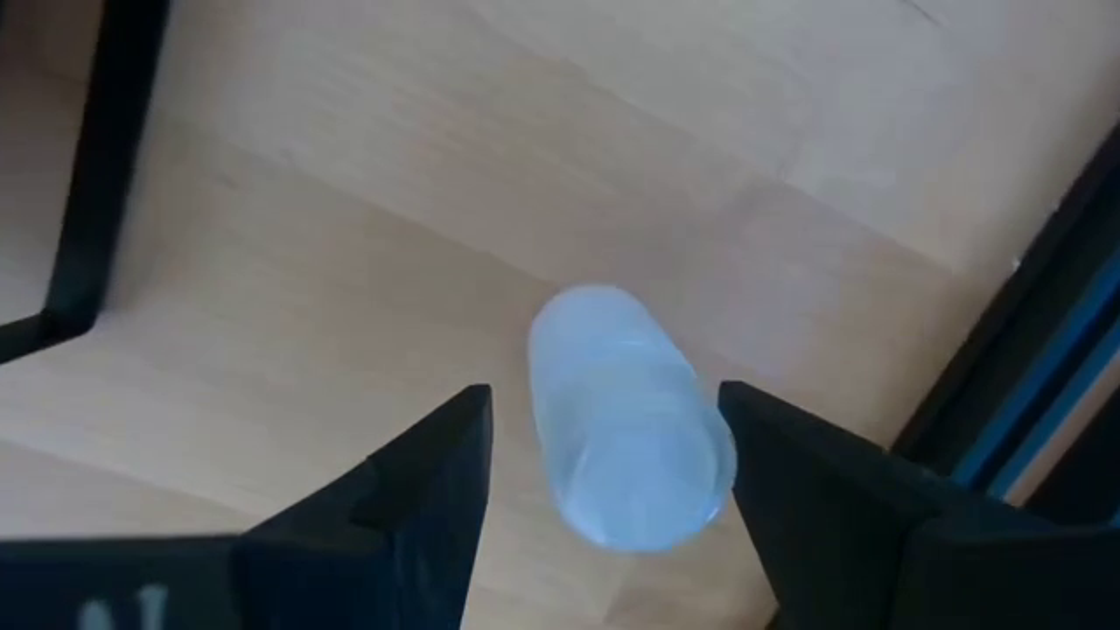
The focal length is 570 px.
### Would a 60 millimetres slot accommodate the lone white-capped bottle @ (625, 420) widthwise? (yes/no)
yes

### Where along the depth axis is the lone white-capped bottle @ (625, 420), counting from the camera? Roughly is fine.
around 0.09 metres

